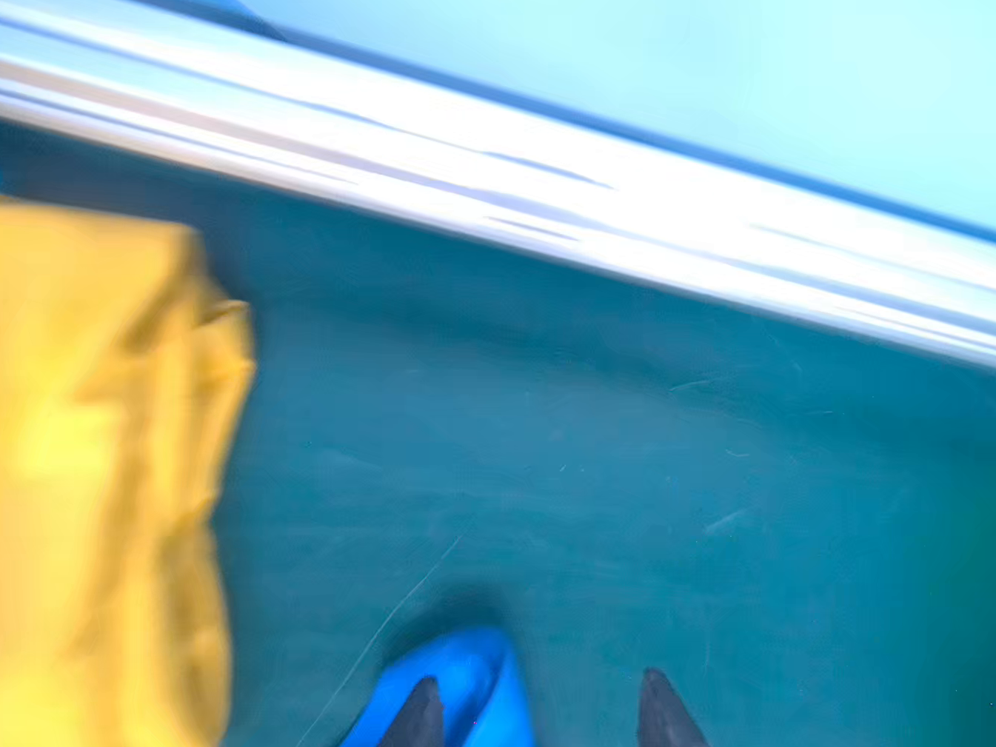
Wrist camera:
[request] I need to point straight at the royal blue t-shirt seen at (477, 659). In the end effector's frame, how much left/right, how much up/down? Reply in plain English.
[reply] Move 25 millimeters left and 100 millimeters down.
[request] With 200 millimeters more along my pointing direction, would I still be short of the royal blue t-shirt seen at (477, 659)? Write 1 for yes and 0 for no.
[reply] 0
